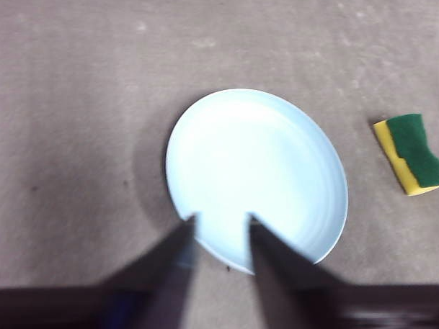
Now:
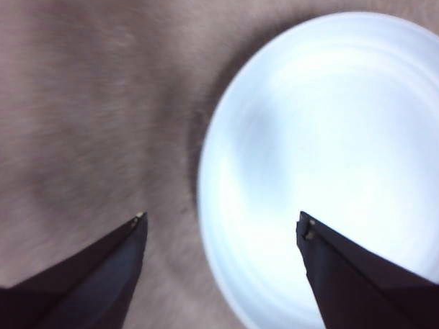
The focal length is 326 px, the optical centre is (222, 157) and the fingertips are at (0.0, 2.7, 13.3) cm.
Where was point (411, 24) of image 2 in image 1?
[282, 100]
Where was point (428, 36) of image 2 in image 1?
[292, 106]
